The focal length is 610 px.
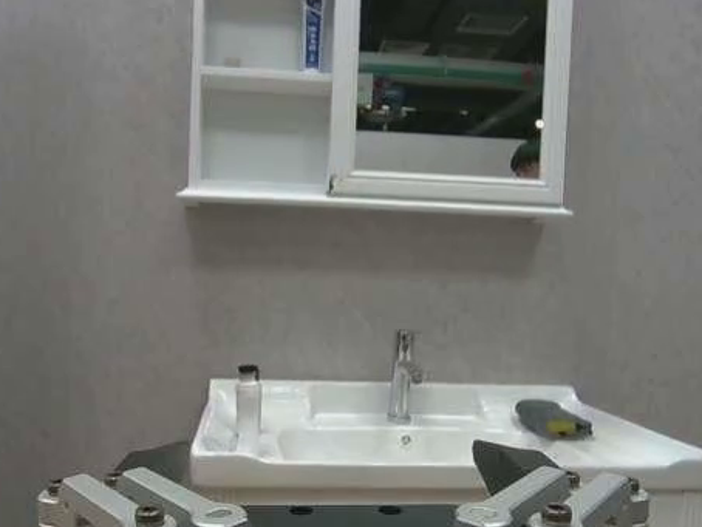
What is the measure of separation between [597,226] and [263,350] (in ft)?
2.613

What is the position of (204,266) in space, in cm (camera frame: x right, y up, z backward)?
(-31.5, -0.7, -128.9)

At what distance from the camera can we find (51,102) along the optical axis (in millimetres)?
1254

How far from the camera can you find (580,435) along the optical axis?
1178 millimetres

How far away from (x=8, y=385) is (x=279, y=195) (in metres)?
0.711

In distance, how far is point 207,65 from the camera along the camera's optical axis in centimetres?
129.6

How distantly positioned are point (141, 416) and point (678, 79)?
1.406 meters

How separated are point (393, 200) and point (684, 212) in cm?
70.3

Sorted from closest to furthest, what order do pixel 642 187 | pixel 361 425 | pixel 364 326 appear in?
pixel 361 425 → pixel 364 326 → pixel 642 187

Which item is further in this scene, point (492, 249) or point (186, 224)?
point (492, 249)

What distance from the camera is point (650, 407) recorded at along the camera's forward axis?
143.4cm

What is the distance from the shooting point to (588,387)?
1.413m

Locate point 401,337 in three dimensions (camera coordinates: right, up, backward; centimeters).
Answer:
(10.0, -15.3, -125.0)

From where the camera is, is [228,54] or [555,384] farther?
[555,384]

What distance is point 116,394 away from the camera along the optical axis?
4.125 feet

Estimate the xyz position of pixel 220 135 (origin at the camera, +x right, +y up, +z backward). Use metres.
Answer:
(-0.279, 0.272, -1.296)

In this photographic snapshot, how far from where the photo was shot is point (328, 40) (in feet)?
4.220

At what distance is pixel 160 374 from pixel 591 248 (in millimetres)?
999

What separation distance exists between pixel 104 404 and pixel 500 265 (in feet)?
3.019

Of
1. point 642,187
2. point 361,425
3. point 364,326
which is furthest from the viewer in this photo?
point 642,187

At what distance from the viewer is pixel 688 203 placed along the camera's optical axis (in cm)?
145.1

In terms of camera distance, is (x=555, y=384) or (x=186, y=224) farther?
(x=555, y=384)

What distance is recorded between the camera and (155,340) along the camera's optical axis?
1.271m
